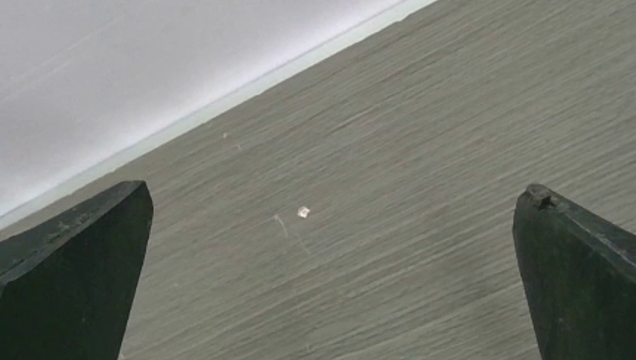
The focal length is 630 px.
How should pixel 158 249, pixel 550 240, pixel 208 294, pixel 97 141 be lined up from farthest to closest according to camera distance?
pixel 97 141
pixel 158 249
pixel 208 294
pixel 550 240

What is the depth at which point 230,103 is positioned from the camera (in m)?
0.474

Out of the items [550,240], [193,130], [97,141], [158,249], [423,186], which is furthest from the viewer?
[97,141]

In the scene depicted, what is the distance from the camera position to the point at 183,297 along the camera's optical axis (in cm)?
42.3

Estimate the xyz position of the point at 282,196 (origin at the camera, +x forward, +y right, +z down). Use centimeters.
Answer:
(41.8, -2.3, 1.0)

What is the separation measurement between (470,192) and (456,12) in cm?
12.9

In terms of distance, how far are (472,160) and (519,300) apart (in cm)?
8.5

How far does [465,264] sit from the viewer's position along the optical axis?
1.135ft

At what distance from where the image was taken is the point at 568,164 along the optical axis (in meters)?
0.340

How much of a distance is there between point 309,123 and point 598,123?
0.185 m

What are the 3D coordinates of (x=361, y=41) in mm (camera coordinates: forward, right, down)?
(437, 31, -97)

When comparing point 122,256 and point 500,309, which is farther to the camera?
point 500,309

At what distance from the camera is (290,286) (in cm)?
39.0

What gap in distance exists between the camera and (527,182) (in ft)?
1.138

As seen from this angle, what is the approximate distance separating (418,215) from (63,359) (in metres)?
0.278

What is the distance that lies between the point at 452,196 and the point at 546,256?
0.780ft

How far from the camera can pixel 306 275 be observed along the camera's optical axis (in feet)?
1.274

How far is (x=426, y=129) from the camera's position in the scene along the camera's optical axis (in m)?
0.388

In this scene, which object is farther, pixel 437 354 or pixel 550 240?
pixel 437 354

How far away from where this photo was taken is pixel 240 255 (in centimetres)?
41.6

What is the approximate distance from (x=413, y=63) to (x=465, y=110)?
2.09 inches

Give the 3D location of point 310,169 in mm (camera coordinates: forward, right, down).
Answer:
(417, -5, -8)

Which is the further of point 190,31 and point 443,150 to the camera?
point 190,31
